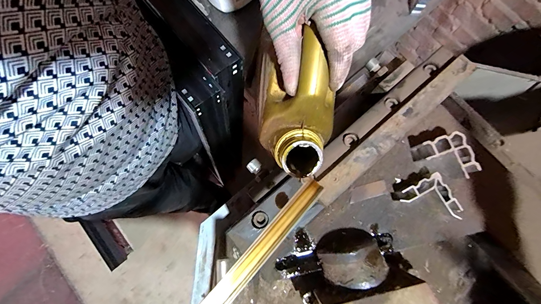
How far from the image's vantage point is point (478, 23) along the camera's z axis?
3.003 feet

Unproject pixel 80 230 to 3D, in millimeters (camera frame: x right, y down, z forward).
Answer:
(-877, 363, 1180)

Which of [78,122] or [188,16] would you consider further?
[188,16]

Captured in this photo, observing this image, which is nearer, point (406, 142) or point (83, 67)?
point (83, 67)

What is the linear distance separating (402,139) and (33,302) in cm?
165.1

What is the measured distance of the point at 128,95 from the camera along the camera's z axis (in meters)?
0.278

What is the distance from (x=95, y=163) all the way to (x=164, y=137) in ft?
0.453

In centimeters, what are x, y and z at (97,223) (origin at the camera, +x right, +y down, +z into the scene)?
(-76.3, 31.3, 112.6)

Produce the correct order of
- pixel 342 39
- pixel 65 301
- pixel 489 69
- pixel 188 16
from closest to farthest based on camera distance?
1. pixel 342 39
2. pixel 188 16
3. pixel 489 69
4. pixel 65 301

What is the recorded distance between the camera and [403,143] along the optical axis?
0.332 m

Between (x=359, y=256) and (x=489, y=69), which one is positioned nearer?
(x=359, y=256)

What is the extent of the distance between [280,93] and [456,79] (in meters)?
0.242

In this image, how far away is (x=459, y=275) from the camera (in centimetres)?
34.1

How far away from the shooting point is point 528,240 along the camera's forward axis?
0.307 meters

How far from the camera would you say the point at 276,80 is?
292 millimetres

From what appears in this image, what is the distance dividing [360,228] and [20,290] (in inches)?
64.08

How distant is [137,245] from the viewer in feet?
3.861

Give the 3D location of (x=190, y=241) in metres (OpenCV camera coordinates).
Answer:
(-0.349, 0.394, 1.122)

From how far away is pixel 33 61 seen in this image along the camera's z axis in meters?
0.186

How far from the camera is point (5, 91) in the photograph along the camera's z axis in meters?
0.179

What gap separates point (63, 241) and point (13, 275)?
33.1 cm

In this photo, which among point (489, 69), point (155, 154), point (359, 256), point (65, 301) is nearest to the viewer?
point (359, 256)

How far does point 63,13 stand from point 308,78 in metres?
0.204
